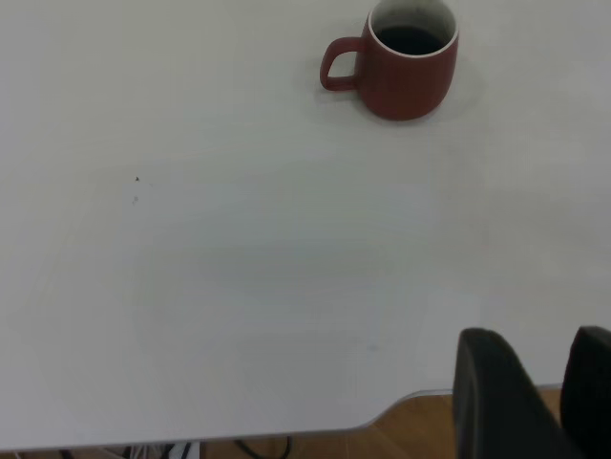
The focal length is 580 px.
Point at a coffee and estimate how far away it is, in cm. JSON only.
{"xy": [404, 38], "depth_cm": 56.9}
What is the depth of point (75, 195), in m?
0.548
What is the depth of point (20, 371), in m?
0.478
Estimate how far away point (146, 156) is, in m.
0.566
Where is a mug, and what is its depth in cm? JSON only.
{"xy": [399, 85], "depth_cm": 52.8}
